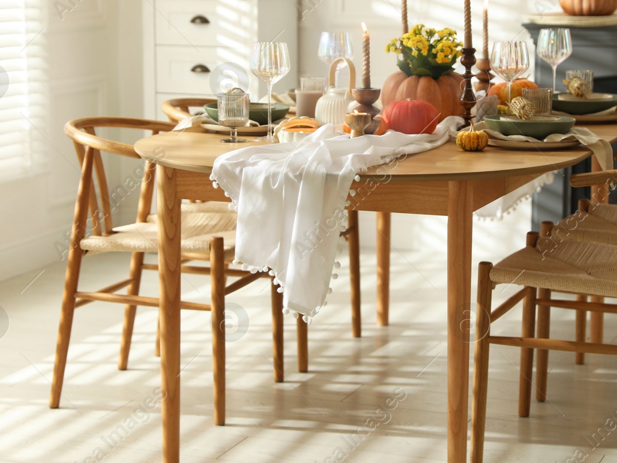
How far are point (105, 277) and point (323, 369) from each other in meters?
1.45

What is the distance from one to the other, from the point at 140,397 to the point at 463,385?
1.16 metres

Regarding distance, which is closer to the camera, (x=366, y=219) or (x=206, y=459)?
(x=206, y=459)

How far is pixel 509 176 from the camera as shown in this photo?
87.4 inches

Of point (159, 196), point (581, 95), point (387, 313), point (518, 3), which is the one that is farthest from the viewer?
point (518, 3)

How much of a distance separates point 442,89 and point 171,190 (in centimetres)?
84

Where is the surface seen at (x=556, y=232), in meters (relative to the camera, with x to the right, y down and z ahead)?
(0.71, 0.00, 2.84)

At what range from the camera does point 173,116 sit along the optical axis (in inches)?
128

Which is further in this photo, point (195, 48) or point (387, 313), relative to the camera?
point (195, 48)

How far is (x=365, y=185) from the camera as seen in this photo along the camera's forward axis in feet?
7.34

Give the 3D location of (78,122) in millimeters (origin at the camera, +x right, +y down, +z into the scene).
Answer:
(-689, -328, 3025)

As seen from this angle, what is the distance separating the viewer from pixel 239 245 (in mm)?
2274

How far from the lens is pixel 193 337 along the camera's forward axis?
362 cm

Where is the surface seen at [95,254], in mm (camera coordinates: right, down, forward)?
(-1022, 111, 4860)

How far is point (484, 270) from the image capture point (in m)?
2.50

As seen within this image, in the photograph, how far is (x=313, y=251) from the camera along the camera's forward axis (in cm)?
221

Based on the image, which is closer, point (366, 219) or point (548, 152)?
point (548, 152)

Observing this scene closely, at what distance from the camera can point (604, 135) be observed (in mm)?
2728

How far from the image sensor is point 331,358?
11.2 feet

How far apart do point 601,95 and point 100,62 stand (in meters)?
2.68

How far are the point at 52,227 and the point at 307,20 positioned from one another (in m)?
1.58

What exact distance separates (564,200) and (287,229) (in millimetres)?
2469

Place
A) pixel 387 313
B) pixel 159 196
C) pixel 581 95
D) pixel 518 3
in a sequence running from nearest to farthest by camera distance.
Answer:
pixel 159 196, pixel 581 95, pixel 387 313, pixel 518 3
